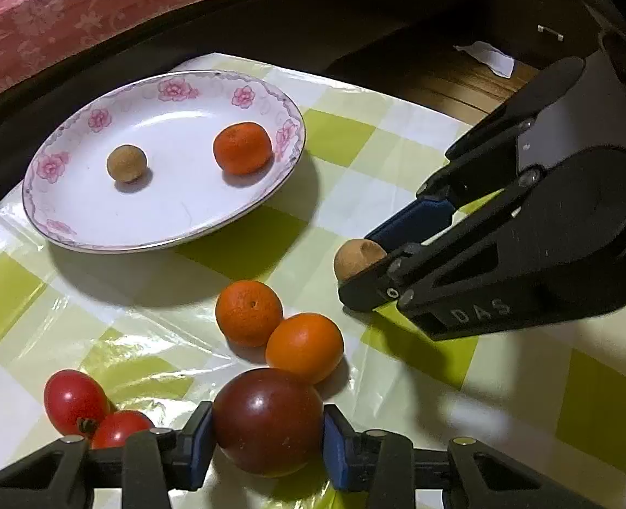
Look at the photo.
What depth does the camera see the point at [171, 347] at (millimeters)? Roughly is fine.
185
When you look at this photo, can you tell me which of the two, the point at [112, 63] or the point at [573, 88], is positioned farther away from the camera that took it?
point at [112, 63]
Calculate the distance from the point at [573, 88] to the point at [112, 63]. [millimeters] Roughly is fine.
338
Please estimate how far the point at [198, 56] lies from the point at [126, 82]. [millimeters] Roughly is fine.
85
